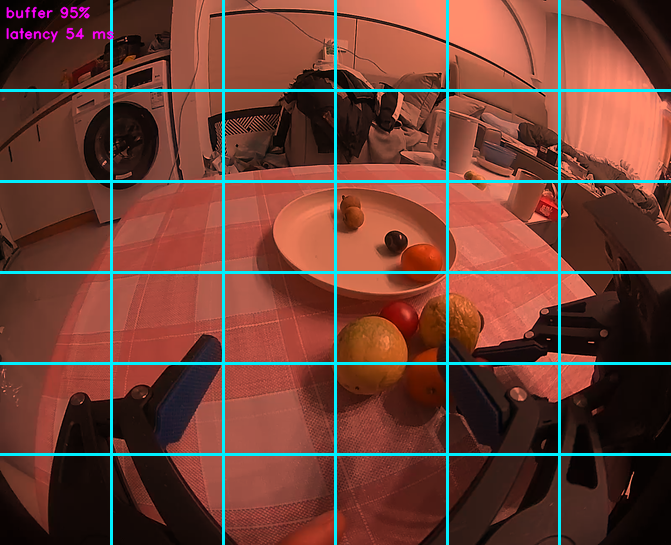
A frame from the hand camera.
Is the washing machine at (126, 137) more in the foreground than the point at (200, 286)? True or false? False.
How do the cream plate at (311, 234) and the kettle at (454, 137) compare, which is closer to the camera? The cream plate.
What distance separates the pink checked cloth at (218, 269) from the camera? About 0.30 meters.
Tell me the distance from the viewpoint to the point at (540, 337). About 0.15 meters.
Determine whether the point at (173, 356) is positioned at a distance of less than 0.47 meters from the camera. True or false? True.
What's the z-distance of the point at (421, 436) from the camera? About 0.16 meters.
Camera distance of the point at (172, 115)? About 1.31 meters.
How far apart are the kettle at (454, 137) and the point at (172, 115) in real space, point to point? About 1.71 meters.
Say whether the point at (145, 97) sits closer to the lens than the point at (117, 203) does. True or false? True.
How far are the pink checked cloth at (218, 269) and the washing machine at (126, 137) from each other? About 1.78 meters.
